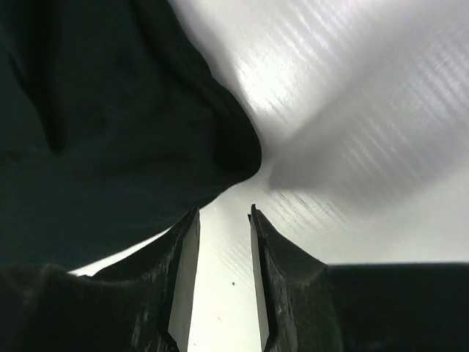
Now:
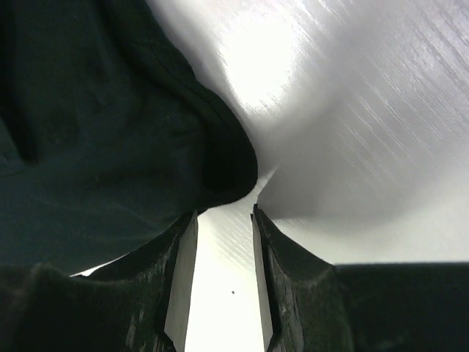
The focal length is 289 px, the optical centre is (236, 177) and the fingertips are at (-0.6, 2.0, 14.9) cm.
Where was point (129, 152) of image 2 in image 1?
[149, 142]
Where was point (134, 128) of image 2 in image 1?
[155, 120]
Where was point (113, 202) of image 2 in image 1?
[131, 188]
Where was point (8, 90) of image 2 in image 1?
[46, 85]
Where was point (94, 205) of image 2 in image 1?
[113, 192]
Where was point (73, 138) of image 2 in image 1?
[99, 127]
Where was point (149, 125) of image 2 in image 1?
[168, 117]
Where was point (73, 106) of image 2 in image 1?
[103, 100]
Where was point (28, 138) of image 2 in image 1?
[58, 129]
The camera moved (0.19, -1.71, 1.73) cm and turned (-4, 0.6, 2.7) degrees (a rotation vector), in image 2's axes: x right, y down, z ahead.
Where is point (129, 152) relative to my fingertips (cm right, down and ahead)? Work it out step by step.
Same point in image 1: (149, 142)
Lens distortion: small
Without the rotation = (149, 142) rotated by (4, -0.6, -2.7) degrees = (143, 125)
Disparity in y = 125 - 152 = -27 px
Pixels from centre = 125 - 177 = -52 px
Depth = (focal length · move down - pixels from centre · move ahead) / disparity = (289 · (-1.71) - (-52) · 1.73) / (-27) = (-494.19 - (-89.96)) / (-27) = -404.23 / (-27) = 15.0 cm
Right of the camera = (x - centre x) · depth / focal length = (129 - 236) · 15.0 / 289 = -5.6 cm
Down from the camera = (y - centre y) · depth / focal length = (152 - 177) · 15.0 / 289 = -1.3 cm
Offset = (right, down, depth) - fingertips = (-5.6, -1.3, 15.0) - (-0.6, 2.0, 14.9) = (-5.0, -3.3, 0.1) cm
Between the fingers? no
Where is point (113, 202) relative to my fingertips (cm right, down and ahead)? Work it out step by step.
Same point in image 1: (131, 188)
Lens distortion: small
Without the rotation = (131, 188) rotated by (4, -0.6, -2.7) degrees = (128, 173)
Disparity in y = 173 - 202 = -29 px
Pixels from centre = 173 - 177 = -4 px
Depth = (focal length · move down - pixels from centre · move ahead) / disparity = (289 · (-1.71) - (-4) · 1.73) / (-29) = (-494.19 - (-6.92)) / (-29) = -487.27 / (-29) = 16.8 cm
Right of the camera = (x - centre x) · depth / focal length = (113 - 236) · 16.8 / 289 = -7.2 cm
Down from the camera = (y - centre y) · depth / focal length = (202 - 177) · 16.8 / 289 = 1.5 cm
Offset = (right, down, depth) - fingertips = (-7.2, 1.5, 16.8) - (-0.6, 2.0, 14.9) = (-6.6, -0.5, 1.9) cm
Between the fingers? no
